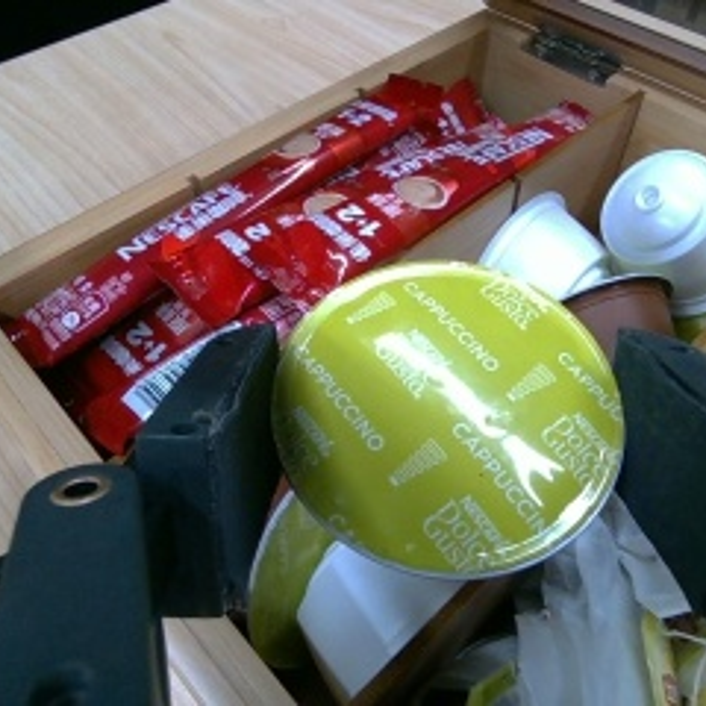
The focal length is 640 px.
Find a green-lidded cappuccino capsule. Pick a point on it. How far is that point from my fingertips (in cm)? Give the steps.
Where the fingertips would meet: pixel (443, 389), depth ~ 11.2 cm
Green-lidded cappuccino capsule: pixel (448, 422), depth ~ 7.9 cm
Forward = object depth - fingertip depth = 7.9 - 11.2 = -3.3 cm
Right of the fingertips ~ -0.2 cm
Down from the fingertips ~ 0.2 cm
Total distance = sqrt(forward**2 + right**2 + down**2) = sqrt((-3.3)**2 + (-0.2)**2 + 0.2**2) = 3.3 cm
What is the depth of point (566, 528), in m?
0.075
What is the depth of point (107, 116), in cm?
33.5
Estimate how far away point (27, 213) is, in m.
0.290
